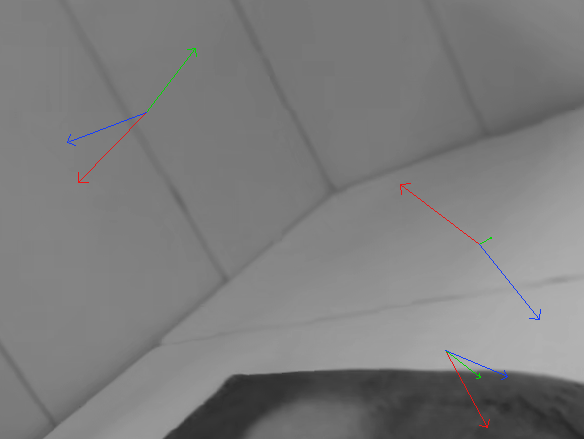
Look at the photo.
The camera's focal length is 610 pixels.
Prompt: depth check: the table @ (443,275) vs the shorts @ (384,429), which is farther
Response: The table.

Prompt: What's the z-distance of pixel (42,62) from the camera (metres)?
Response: 1.018 m.

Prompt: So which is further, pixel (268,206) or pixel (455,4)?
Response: Pixel (268,206).

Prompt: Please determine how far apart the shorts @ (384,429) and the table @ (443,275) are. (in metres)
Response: 0.252 m.

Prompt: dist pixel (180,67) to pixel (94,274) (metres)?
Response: 0.437 m.

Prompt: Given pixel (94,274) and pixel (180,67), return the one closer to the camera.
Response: Pixel (94,274).

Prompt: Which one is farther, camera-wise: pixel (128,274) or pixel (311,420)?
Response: Pixel (128,274).

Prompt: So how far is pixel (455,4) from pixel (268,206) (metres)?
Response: 0.521 m.

